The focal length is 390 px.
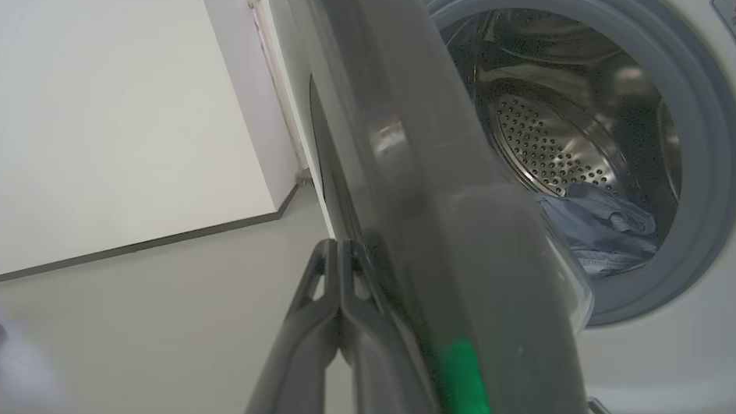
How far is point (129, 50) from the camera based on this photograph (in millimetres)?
1539

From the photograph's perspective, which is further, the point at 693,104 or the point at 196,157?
the point at 196,157

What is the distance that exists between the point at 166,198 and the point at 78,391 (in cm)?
102.4

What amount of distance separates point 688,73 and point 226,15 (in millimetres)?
1753

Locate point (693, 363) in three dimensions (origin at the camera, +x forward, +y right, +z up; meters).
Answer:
(0.330, 0.267, -0.129)

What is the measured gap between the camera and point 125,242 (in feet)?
6.205

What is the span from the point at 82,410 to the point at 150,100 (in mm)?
1260

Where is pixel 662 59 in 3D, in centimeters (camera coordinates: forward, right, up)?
(26.1, 18.6, 9.4)

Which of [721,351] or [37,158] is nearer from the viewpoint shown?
[721,351]

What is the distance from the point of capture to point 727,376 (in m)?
0.309

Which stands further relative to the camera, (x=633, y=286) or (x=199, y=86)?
(x=199, y=86)

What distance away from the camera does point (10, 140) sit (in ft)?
5.386

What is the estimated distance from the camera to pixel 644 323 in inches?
13.78

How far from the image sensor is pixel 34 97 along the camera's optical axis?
158.2cm

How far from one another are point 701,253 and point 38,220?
2456 mm

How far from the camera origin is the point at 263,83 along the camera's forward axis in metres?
1.875

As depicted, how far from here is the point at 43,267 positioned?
1921mm
